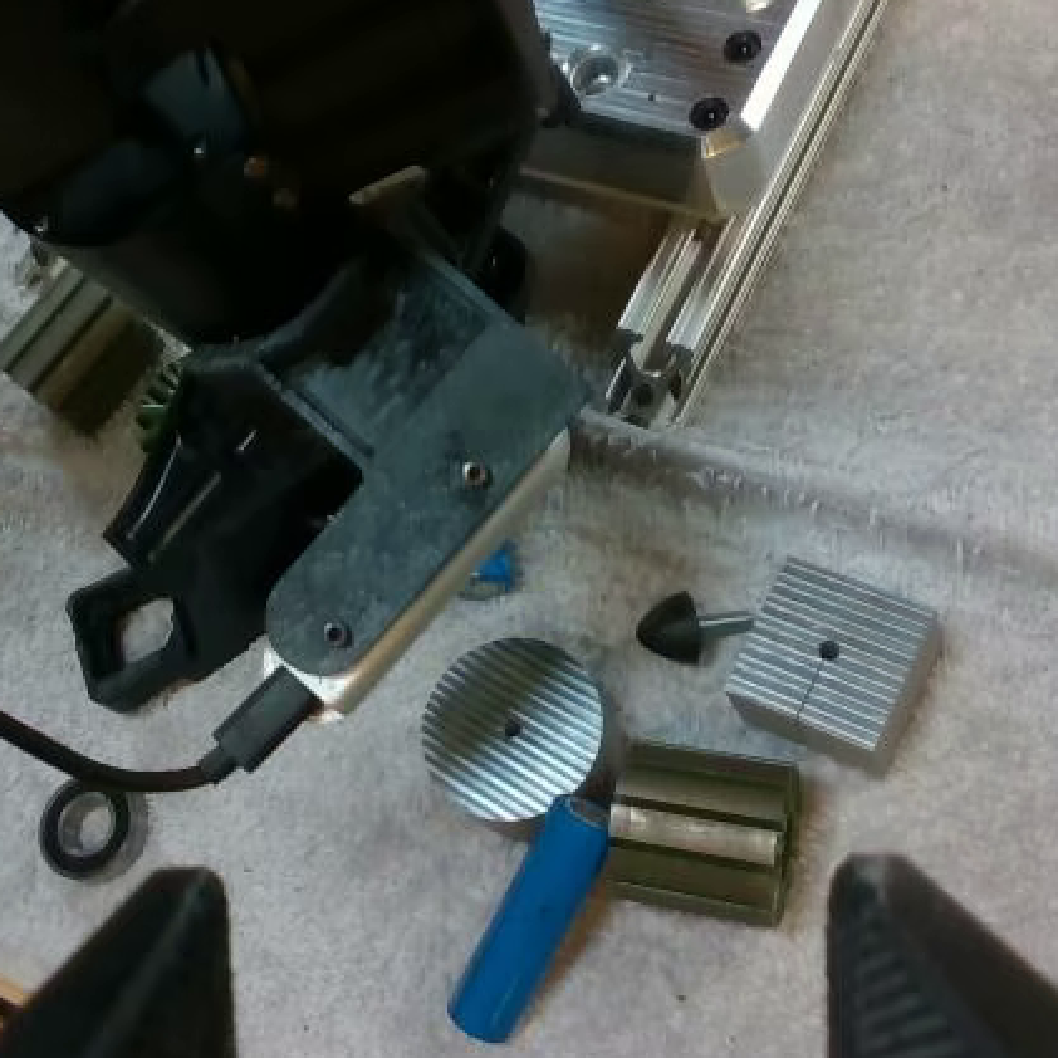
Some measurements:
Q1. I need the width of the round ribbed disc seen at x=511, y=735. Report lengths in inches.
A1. 1.9 inches

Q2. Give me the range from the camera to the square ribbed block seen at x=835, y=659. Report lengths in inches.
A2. 14.7 inches

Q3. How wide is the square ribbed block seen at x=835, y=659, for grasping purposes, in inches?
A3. 1.6 inches

